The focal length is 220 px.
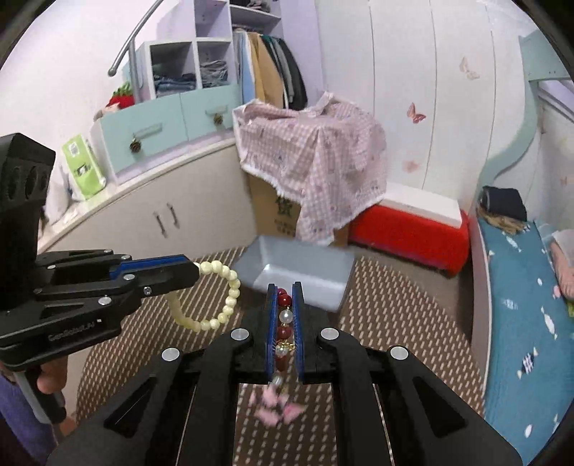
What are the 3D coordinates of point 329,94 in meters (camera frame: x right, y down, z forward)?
(0.298, -0.914, 1.163)

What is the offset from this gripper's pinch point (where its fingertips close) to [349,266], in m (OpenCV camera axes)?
(0.083, -0.002, 0.134)

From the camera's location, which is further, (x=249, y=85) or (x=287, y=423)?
(x=249, y=85)

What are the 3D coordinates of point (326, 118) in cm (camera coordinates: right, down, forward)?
(24.2, -65.4, 105.8)

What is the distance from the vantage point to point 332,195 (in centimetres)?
88.7

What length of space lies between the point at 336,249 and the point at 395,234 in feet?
3.626

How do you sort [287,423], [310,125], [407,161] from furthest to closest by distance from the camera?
1. [407,161]
2. [310,125]
3. [287,423]

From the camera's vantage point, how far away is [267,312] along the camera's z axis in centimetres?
9.2

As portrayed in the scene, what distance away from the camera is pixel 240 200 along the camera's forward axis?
1156 mm

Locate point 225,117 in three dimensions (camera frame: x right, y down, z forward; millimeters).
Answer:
(-289, -626, 996)

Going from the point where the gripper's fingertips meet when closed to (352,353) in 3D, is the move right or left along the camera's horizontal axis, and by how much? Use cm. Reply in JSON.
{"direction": "right", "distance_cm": 2.3}

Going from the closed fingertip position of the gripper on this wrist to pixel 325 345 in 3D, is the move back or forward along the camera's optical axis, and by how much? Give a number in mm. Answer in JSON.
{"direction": "back", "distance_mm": 57}

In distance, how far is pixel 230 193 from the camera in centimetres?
108.0

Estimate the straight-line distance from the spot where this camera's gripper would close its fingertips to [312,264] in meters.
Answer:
0.193

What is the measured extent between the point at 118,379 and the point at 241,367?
11.58 inches

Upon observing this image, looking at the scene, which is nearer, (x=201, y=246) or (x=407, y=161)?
(x=201, y=246)

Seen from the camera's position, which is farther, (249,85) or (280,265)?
(249,85)

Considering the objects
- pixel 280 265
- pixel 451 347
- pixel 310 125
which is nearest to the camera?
pixel 451 347

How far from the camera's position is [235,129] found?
966mm

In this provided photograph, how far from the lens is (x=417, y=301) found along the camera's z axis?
10.83 inches

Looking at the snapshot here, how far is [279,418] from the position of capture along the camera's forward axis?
17.6 cm

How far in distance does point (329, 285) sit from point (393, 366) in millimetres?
268

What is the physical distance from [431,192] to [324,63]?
113.8cm

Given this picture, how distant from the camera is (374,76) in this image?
103.1 centimetres

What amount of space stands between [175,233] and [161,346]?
2.354 feet

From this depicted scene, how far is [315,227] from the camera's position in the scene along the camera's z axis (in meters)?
0.883

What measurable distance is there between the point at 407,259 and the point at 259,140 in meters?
1.167
